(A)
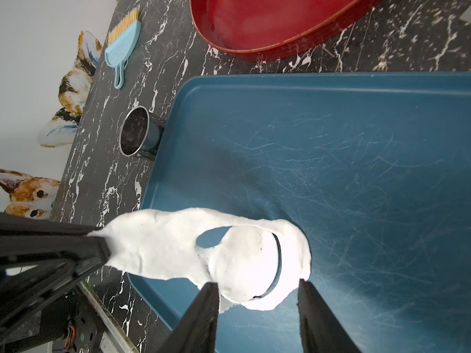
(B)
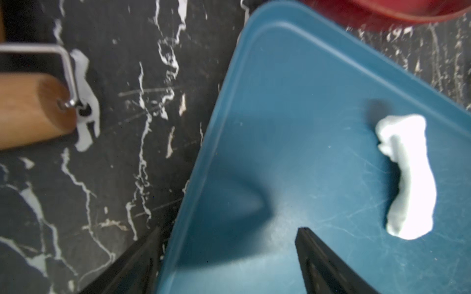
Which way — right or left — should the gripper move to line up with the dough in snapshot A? Left.
